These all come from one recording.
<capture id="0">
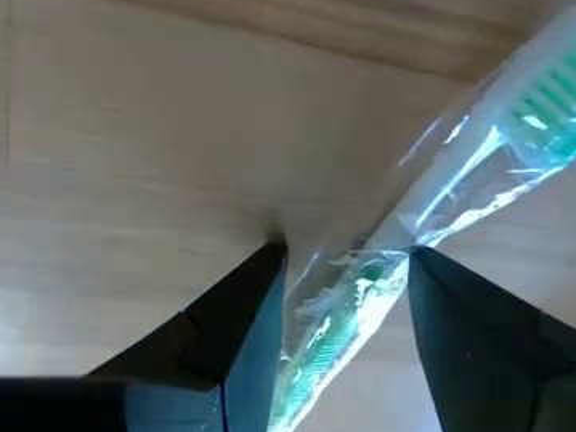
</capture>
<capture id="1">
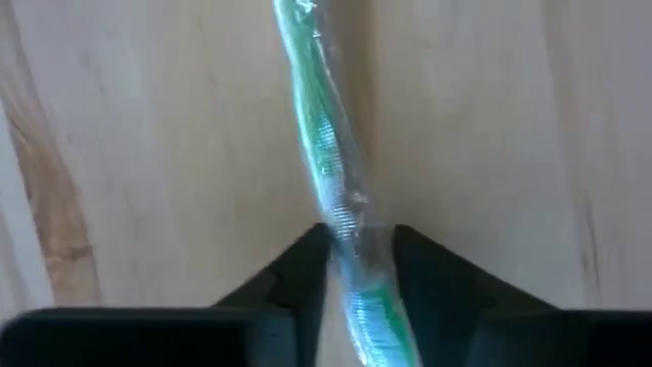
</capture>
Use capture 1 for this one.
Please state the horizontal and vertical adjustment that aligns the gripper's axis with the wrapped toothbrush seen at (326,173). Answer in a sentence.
In the wrist camera view, aligning the jaws with the wrapped toothbrush seen at (326,173) takes a move of 11 mm to the left and 27 mm up.
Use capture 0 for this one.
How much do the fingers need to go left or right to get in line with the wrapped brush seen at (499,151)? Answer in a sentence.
The left/right gap between the gripper fingers and the wrapped brush seen at (499,151) measures 21 mm to the right.
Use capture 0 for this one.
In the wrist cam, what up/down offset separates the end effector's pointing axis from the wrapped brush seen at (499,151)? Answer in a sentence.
Looking through the wrist camera, the vertical separation between the gripper's forward line and the wrapped brush seen at (499,151) is 31 mm up.
